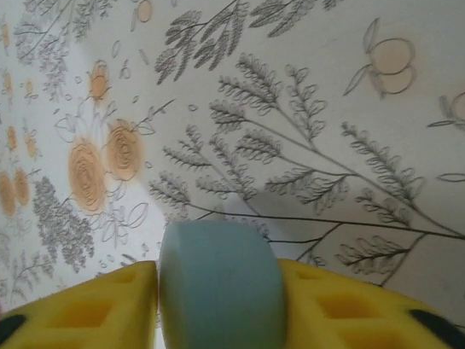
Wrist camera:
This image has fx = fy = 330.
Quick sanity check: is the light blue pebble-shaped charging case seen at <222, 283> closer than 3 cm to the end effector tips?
yes
